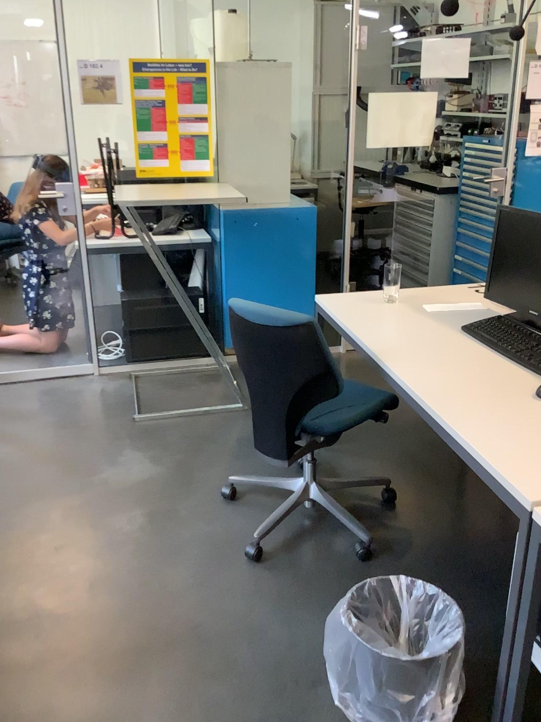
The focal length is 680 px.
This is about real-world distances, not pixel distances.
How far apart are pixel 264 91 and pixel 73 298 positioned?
163 centimetres

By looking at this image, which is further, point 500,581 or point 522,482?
point 500,581

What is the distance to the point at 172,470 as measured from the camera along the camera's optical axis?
9.78ft

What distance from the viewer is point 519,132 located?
4.12 meters

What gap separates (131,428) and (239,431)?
537 millimetres

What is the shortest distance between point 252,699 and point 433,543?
92cm

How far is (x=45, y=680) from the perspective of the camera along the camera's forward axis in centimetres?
194

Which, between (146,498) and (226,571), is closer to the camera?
(226,571)

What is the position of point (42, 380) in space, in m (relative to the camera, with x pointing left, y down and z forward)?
(1.32, 0.11, 3.92)

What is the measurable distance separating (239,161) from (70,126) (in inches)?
36.9

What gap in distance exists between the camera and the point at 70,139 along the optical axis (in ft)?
11.4

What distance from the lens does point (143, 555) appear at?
2.43 m

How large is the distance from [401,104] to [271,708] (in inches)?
129

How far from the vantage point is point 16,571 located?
2352 mm

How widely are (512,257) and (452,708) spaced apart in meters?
1.60

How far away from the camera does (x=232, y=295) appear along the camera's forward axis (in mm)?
4040

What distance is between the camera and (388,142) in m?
3.96

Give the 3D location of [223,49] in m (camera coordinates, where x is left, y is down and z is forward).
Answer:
(0.28, -1.87, 4.00)

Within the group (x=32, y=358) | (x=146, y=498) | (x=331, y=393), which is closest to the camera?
(x=331, y=393)

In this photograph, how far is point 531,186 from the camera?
4083 mm

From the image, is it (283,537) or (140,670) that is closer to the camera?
(140,670)

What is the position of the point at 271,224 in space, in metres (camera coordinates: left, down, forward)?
(0.00, -0.80, 3.96)

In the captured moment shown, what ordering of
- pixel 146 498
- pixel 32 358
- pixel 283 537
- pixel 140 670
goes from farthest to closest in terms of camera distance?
pixel 32 358 → pixel 146 498 → pixel 283 537 → pixel 140 670
